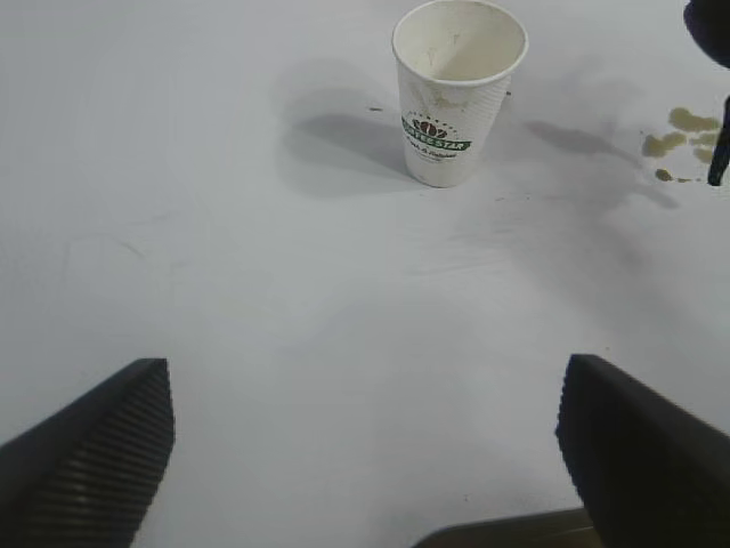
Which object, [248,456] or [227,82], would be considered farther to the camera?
[227,82]

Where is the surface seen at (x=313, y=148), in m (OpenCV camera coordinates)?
(-0.049, -0.091, 0.487)

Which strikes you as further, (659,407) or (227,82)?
(227,82)

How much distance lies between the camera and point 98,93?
0.520m

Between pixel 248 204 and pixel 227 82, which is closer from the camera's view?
pixel 248 204

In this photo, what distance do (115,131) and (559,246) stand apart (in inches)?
14.55

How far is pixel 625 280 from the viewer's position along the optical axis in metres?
0.418

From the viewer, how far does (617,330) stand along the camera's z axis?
1.297ft

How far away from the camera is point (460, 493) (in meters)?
0.336

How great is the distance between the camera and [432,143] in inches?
16.33

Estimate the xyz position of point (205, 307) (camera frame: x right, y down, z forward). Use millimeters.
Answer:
(-114, 34, 404)

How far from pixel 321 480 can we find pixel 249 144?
0.277m

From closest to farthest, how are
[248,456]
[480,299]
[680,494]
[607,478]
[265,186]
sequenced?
[680,494] < [607,478] < [248,456] < [480,299] < [265,186]

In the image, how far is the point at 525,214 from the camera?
0.450 metres

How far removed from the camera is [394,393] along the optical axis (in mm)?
370

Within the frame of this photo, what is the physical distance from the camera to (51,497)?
7.4 centimetres

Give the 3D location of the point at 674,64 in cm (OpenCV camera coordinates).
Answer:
(27.9, -17.9, 54.8)

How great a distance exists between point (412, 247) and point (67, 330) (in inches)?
9.52

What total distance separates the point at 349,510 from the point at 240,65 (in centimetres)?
39.8

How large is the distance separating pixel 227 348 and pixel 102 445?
0.305 metres

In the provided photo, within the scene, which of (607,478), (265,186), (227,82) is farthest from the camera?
(227,82)

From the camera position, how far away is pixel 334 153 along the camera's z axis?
0.485 meters

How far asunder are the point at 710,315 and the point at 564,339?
0.104 m
